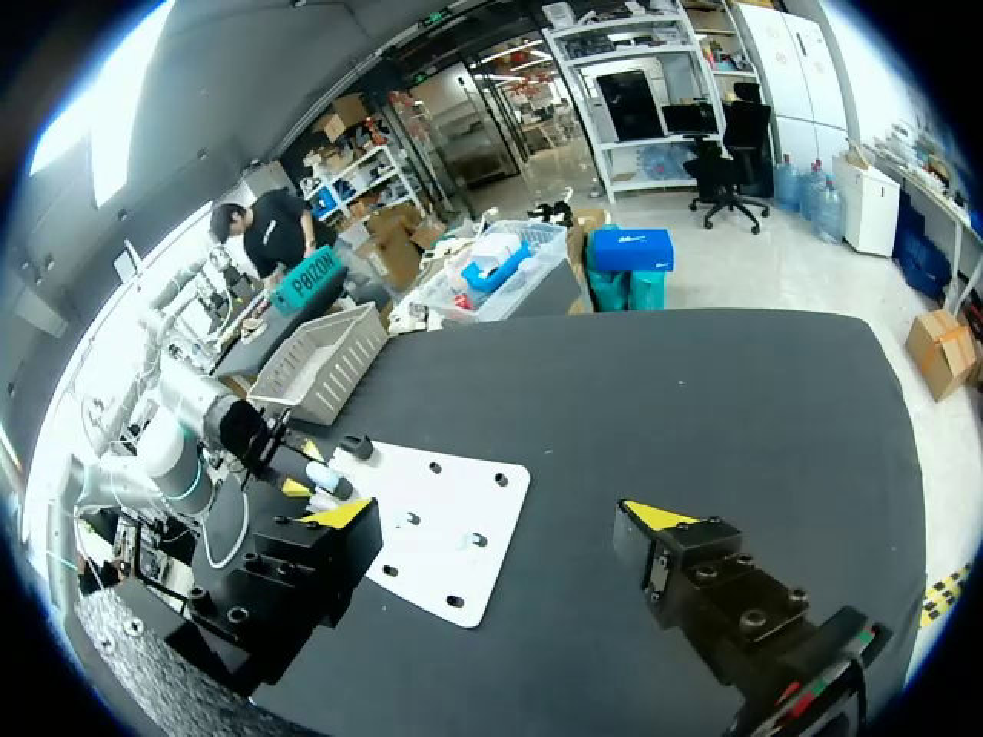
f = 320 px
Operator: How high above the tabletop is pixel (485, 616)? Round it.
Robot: approx. 0 cm
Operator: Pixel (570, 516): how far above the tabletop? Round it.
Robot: approx. 0 cm
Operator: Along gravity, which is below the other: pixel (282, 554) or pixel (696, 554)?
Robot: pixel (696, 554)
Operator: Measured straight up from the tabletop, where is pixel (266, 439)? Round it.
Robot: approx. 11 cm
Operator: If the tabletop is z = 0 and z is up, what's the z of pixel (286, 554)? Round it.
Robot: approx. 22 cm
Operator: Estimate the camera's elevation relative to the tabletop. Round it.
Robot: approx. 27 cm
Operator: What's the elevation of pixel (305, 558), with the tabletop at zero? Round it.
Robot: approx. 22 cm
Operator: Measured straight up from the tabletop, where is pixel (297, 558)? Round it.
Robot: approx. 22 cm
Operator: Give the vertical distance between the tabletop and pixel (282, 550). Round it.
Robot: approx. 22 cm
